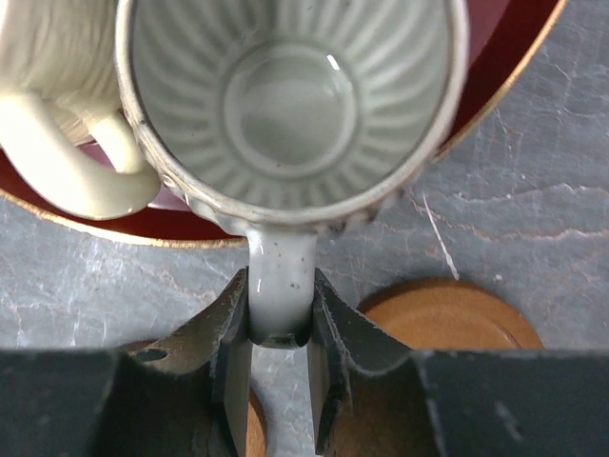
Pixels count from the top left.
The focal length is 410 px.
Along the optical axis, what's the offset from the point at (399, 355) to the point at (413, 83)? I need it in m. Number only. 0.06
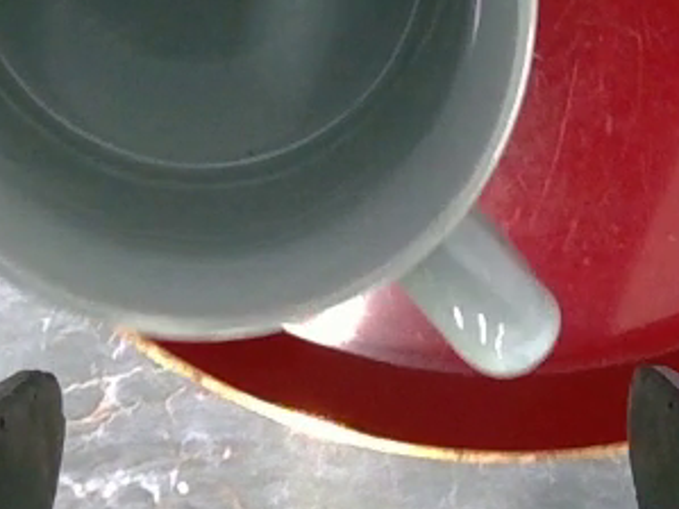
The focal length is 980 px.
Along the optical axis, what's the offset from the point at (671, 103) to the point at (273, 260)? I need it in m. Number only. -0.08
